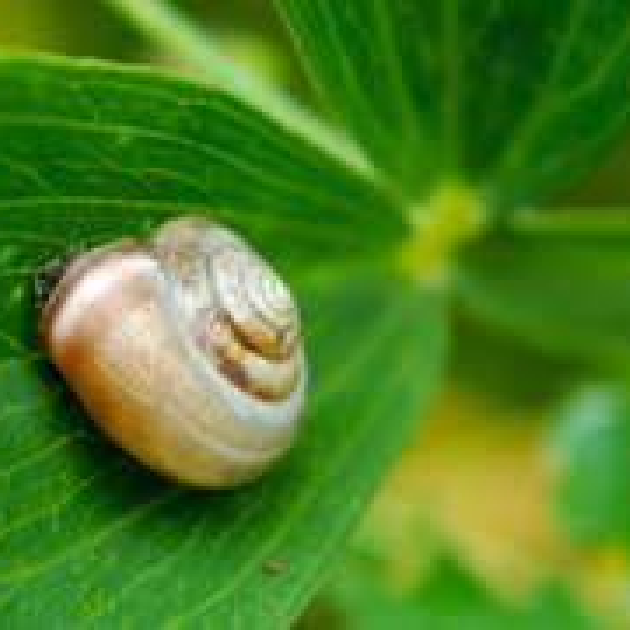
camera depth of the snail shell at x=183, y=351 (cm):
17.6
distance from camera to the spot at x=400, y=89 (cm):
18.6
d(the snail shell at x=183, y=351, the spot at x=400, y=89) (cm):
2.2
